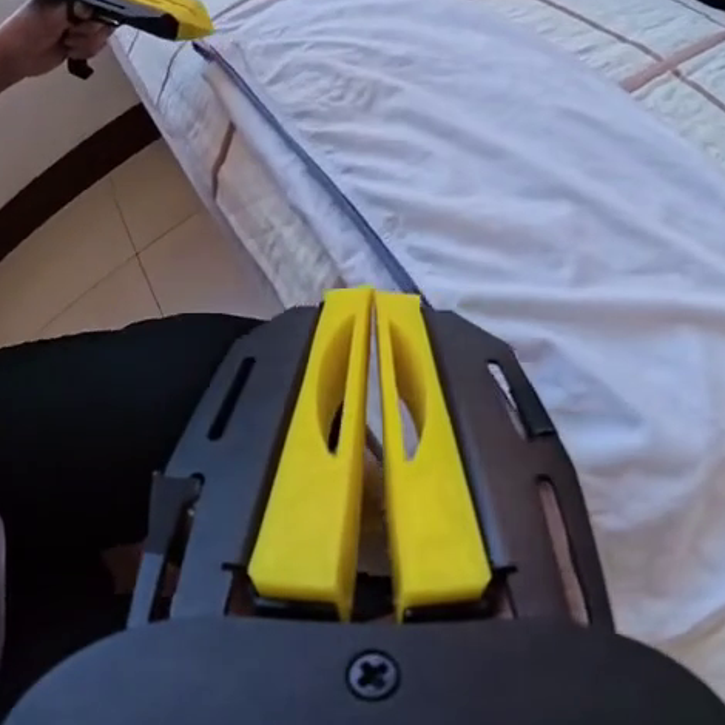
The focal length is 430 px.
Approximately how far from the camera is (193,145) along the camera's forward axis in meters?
0.355

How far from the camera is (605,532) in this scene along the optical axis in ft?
0.536

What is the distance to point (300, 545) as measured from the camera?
65 mm

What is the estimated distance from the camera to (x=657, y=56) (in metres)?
0.251

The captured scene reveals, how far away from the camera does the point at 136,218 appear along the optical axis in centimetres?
107.2

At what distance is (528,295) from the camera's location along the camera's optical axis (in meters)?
0.188

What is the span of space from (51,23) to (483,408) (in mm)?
415

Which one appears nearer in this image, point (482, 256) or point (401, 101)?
point (482, 256)

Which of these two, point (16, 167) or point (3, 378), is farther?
point (16, 167)

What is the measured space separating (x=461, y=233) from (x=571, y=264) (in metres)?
0.056

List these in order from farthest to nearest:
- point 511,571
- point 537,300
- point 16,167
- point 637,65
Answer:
point 16,167
point 637,65
point 537,300
point 511,571

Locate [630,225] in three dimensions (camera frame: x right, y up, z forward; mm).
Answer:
(139, 70, 191)

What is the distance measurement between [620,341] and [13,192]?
60.89 inches

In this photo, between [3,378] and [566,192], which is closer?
[566,192]

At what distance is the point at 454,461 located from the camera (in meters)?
0.077

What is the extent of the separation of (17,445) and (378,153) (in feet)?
0.957

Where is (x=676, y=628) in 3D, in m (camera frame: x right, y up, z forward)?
(0.140, -0.122, 0.142)

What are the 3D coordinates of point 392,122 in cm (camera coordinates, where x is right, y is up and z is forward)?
(1.8, 14.9, 24.4)

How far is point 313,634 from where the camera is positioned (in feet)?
0.165

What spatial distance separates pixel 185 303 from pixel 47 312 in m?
0.484

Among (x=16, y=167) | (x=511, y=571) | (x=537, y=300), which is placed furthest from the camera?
(x=16, y=167)

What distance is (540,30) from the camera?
270 mm

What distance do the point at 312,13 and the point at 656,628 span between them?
1.649ft
